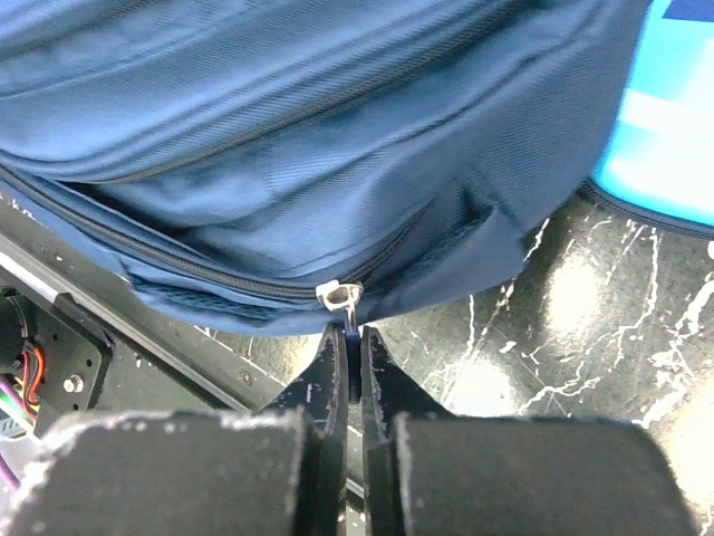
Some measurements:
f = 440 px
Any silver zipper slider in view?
yep
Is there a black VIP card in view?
nope
